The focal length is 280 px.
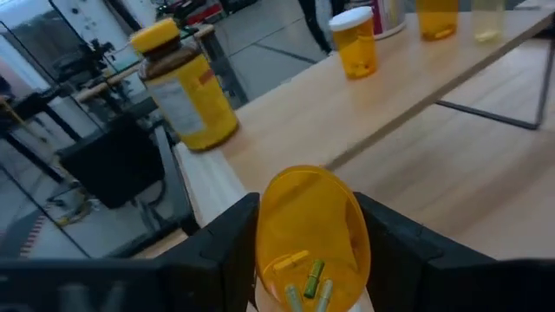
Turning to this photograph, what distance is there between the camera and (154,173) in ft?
8.132

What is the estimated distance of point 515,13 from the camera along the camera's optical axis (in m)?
0.300

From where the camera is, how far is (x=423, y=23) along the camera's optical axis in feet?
1.074

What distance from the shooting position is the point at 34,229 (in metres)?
2.660

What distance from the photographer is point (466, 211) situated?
311mm

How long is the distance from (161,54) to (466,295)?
0.298 meters

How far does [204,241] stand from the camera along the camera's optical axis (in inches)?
2.63

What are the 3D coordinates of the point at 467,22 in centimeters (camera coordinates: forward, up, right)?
(32.8, 16.1, 22.3)

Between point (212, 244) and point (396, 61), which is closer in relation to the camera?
point (212, 244)

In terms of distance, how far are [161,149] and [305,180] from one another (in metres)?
0.291

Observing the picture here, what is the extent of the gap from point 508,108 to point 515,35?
0.176m

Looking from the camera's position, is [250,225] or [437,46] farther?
[437,46]

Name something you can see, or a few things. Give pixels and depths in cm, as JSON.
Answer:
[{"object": "orange vial", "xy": [310, 238], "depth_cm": 9.2}]

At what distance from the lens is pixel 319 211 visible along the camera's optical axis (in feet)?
0.306

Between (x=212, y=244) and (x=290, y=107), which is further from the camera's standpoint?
(x=290, y=107)

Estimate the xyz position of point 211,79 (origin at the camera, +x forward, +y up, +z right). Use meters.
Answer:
(0.294, 0.084, -0.071)

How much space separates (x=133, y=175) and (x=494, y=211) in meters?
2.552

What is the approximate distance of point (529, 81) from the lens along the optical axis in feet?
1.418
